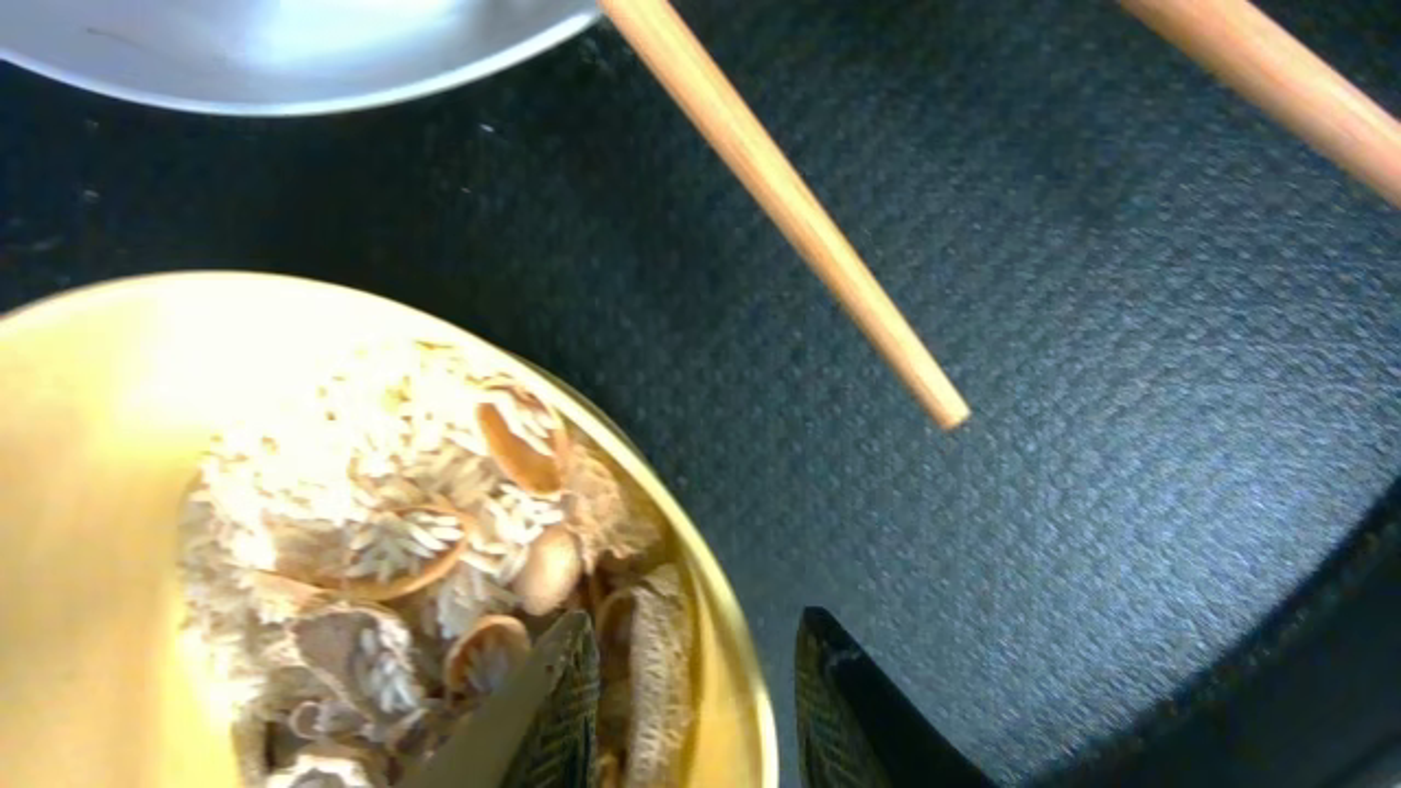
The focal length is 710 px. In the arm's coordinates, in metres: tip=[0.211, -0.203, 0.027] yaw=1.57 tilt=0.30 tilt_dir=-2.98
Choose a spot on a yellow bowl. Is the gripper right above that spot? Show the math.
Yellow bowl: at (147, 357)
Where the gripper would land: (700, 603)
Offset right in the picture ≈ -0.078 m
Offset up in the picture ≈ 0.036 m
Picture right, in the arm's axes = (cos(yaw), sin(yaw)) = (cos(1.57), sin(1.57)) = (0.001, 1.000)
Picture up, in the arm's axes = (-sin(yaw), cos(yaw)) = (-1.000, 0.001)
Move = offset right × picture right + offset up × picture up = -0.078 × (0.001, 1.000) + 0.036 × (-1.000, 0.001) = (-0.036, -0.078) m
Goal = tip + move = (0.211, -0.203) + (-0.036, -0.078) = (0.175, -0.281) m
Length of the move = √((-0.036)² + (-0.078)²) = 0.086 m
Lined up (within 0.02 m)? 0.086 ≥ 0.02, so no
